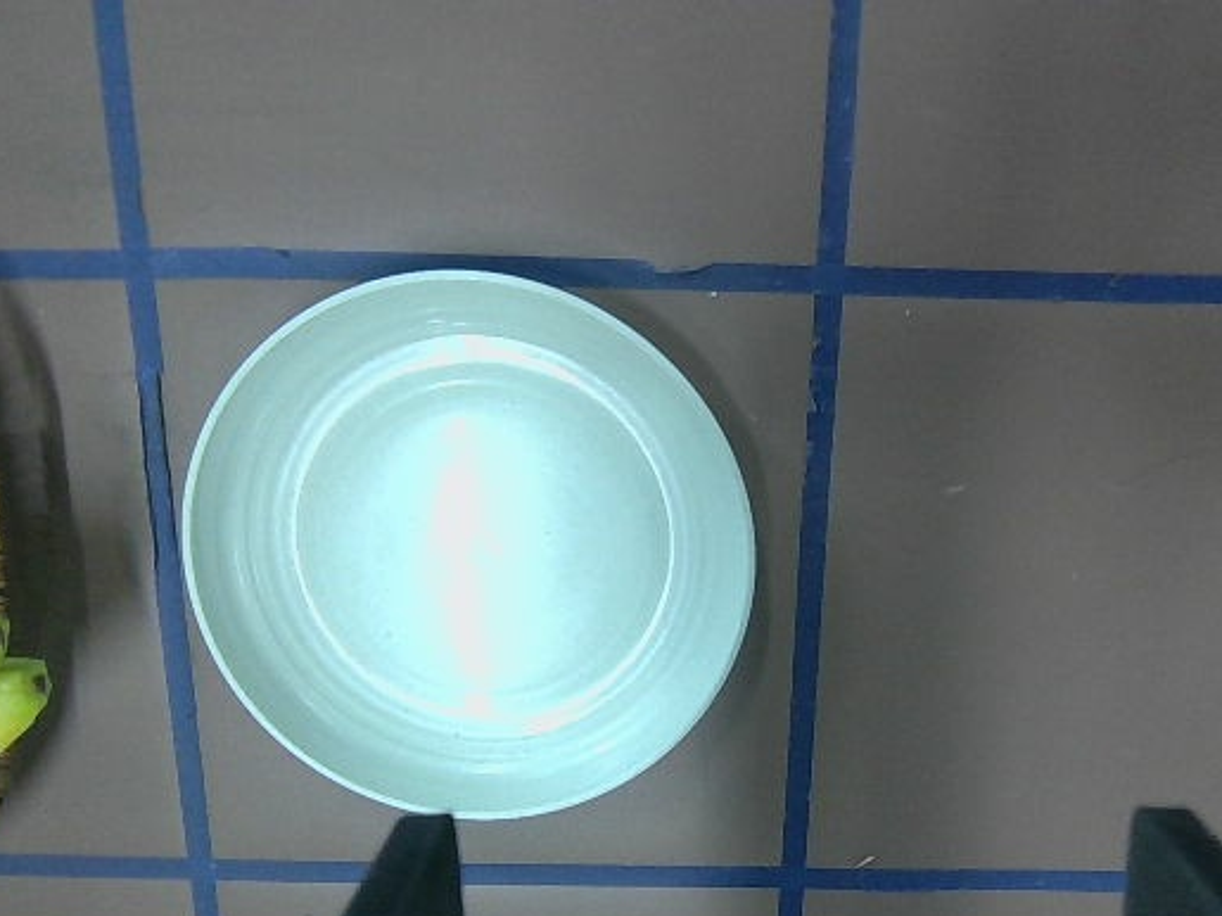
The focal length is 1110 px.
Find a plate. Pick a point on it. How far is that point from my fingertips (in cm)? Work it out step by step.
Where the fingertips would meet: at (791, 835), depth ≈ 15.9 cm
Plate: at (468, 544), depth ≈ 40.6 cm
Ahead = object depth - fingertip depth = 40.6 - 15.9 = 24.7 cm
Right of the fingertips ≈ -10.0 cm
Down from the fingertips ≈ -4.6 cm
Total distance = √(ahead² + right² + down²) = √(24.7² + (-10.0)² + (-4.6)²) = 27.0 cm
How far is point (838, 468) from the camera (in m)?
0.407
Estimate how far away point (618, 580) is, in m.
0.410
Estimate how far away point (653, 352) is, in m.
0.374
